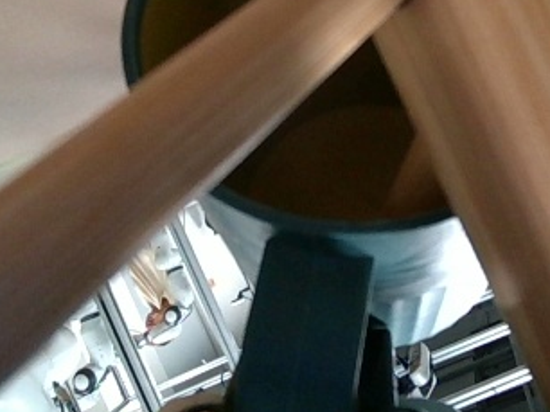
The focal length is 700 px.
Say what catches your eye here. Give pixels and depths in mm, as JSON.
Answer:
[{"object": "peg", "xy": [108, 229], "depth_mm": 64}]

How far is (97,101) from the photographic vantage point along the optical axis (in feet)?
3.72

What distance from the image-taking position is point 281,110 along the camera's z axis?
0.228 feet

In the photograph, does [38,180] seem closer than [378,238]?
Yes

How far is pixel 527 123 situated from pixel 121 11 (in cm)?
73.6

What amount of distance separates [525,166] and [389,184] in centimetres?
12.0

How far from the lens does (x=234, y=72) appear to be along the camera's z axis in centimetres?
6.7

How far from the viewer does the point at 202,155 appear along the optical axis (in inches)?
2.61

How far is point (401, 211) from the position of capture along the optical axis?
0.19 meters

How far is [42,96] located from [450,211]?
93.7cm

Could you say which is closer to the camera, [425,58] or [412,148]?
[425,58]

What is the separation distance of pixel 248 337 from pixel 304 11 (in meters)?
0.06

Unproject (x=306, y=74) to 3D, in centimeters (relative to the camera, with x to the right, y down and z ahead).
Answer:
(0.3, -1.3, 6.9)

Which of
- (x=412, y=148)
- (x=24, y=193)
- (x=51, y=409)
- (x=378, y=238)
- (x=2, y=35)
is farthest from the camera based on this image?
(x=51, y=409)

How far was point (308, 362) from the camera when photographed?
4.13 inches

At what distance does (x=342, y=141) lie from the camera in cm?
20.0

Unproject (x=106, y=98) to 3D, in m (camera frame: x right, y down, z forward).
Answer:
(-0.264, -0.173, 1.134)

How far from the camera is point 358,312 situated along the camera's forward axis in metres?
0.10
